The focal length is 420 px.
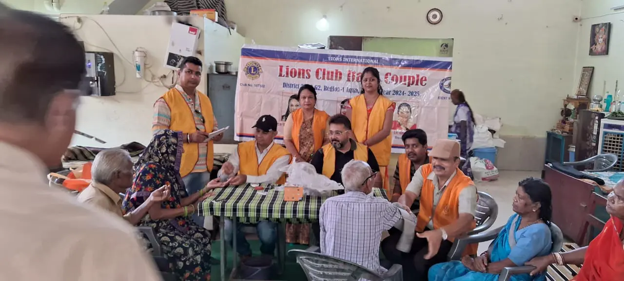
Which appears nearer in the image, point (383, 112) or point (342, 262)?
point (342, 262)

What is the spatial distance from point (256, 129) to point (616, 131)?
4259 millimetres

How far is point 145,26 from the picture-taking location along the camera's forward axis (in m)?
4.83

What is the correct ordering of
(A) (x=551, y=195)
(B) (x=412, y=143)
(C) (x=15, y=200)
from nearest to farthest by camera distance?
(C) (x=15, y=200), (A) (x=551, y=195), (B) (x=412, y=143)

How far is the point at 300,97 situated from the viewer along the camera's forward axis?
3.77m

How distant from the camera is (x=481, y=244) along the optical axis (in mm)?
3809

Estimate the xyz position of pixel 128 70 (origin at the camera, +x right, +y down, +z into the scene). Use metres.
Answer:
(-2.15, -0.82, 4.93)

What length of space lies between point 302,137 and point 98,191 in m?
1.94

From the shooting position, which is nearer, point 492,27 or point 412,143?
point 412,143

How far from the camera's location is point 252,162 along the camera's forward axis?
10.9ft

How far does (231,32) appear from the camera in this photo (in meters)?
6.09

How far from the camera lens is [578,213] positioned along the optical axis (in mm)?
3695

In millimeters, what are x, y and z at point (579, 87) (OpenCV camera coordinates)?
(4327, -862, 6770)

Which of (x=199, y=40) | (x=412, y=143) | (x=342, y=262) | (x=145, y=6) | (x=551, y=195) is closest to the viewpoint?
(x=342, y=262)

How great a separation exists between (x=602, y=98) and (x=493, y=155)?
5.49 ft

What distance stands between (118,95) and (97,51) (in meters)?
0.55

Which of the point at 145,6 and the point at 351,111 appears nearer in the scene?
the point at 351,111

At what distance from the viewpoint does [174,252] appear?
8.21 feet

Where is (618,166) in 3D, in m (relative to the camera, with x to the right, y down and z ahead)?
(3.44, 0.29, 4.71)

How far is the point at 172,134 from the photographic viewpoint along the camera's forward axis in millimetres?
2877

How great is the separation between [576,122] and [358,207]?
16.7ft

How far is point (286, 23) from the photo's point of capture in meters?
7.09

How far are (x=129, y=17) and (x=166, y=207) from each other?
3.10 meters
